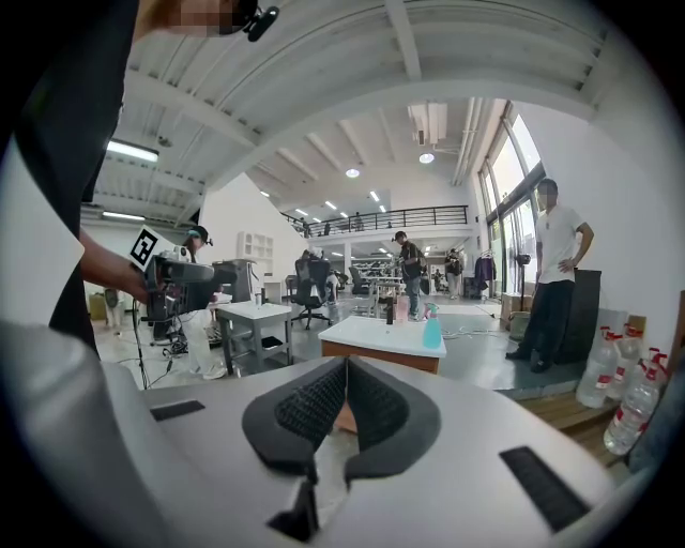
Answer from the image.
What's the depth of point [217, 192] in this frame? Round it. 9 ft
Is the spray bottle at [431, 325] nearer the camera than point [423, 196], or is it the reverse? the spray bottle at [431, 325]
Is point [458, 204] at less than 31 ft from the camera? yes
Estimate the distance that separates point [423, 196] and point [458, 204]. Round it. 5 ft
